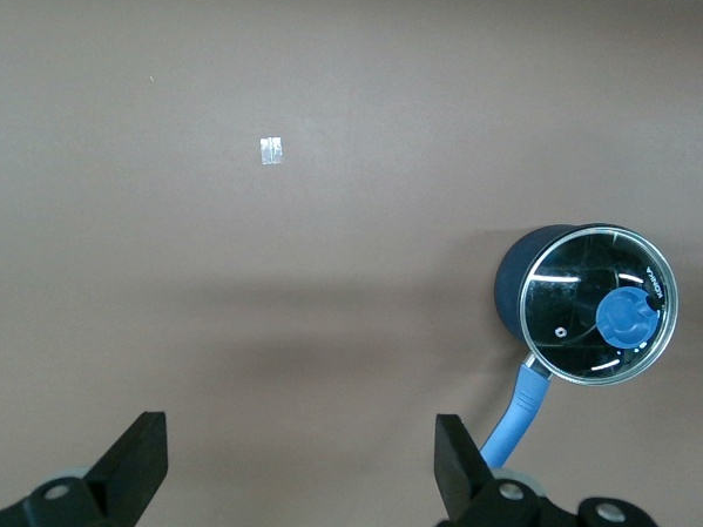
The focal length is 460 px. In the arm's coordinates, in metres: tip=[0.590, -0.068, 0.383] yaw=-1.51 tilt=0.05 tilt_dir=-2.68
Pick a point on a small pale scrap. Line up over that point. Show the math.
Small pale scrap: pixel (271, 148)
Spot straight below the gripper: (315, 257)
Gap right in the picture ≈ -0.049 m
Gap up in the picture ≈ 0.130 m
Picture right, in the arm's axes = (cos(yaw), sin(yaw)) = (cos(-1.51), sin(-1.51)) = (0.061, -0.998)
Picture up, in the arm's axes = (-sin(yaw), cos(yaw)) = (0.998, 0.061)
Move = gap right × picture right + gap up × picture up = -0.049 × (0.061, -0.998) + 0.130 × (0.998, 0.061) = (0.127, 0.057) m
Target = tip + move = (0.590, -0.068) + (0.127, 0.057) = (0.717, -0.011) m
Distance to move = √(0.127² + 0.057²) = 0.139 m
Lined up already (within 0.02 m)? 0.139 ≥ 0.02, so no
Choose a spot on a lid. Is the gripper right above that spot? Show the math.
Lid: pixel (600, 289)
Spot straight below the gripper: (315, 257)
Gap right in the picture ≈ 0.294 m
Gap up in the picture ≈ -0.026 m
Picture right, in the arm's axes = (cos(yaw), sin(yaw)) = (cos(-1.51), sin(-1.51)) = (0.061, -0.998)
Picture up, in the arm's axes = (-sin(yaw), cos(yaw)) = (0.998, 0.061)
Move = gap right × picture right + gap up × picture up = 0.294 × (0.061, -0.998) + (-0.026) × (0.998, 0.061) = (-0.008, -0.295) m
Target = tip + move = (0.590, -0.068) + (-0.008, -0.295) = (0.582, -0.363) m
Distance to move = √((-0.008)² + (-0.295)²) = 0.295 m
Lined up (within 0.02 m)? 0.295 ≥ 0.02, so no
